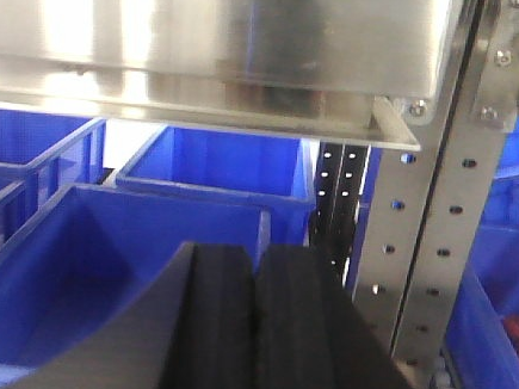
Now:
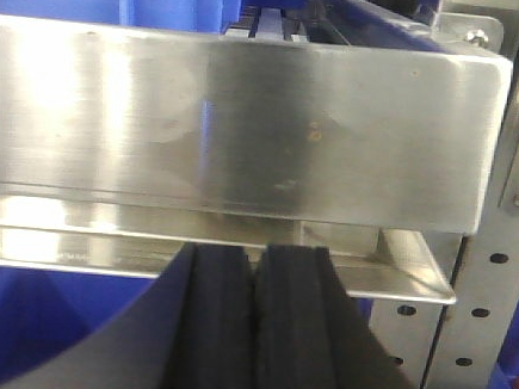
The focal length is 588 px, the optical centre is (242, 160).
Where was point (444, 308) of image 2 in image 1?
[426, 204]
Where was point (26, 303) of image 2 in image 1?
[76, 242]
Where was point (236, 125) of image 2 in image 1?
[278, 24]
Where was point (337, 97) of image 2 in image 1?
[343, 4]
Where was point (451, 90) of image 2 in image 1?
[417, 0]
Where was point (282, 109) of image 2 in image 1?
[308, 12]
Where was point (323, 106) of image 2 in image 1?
[335, 11]
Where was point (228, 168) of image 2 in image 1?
[272, 53]
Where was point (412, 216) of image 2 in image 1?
[392, 86]
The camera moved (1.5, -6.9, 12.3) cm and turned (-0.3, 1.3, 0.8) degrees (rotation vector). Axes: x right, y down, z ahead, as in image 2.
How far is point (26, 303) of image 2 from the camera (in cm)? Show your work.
Match in image 1: (76, 242)
Lens distortion: small
Corrected for the turn = (76, 242) rotated by (0.3, -1.3, -0.8) degrees = (63, 242)
Disparity in y = 242 - 303 = -61 px
Pixels from centre = 242 - 160 = 82 px
Depth = (focal length * move down - pixels from centre * move ahead) / disparity = (588 * (-6.9) - 82 * 12.3) / (-61) = (-4057.2 - 1008.6) / (-61) = -5065.8 / (-61) = 83.0 cm
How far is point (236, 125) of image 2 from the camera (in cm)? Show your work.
Match in image 1: (278, 24)
Lens distortion: small
Corrected for the turn = (278, 24) rotated by (0.3, -1.3, -0.8) degrees = (263, 21)
Disparity in y = 21 - 125 = -104 px
Pixels from centre = 21 - 160 = -139 px
Depth = (focal length * move down - pixels from centre * move ahead) / disparity = (588 * (-6.9) - (-139) * 12.3) / (-104) = (-4057.2 - (-1709.7)) / (-104) = -2347.5 / (-104) = 22.6 cm
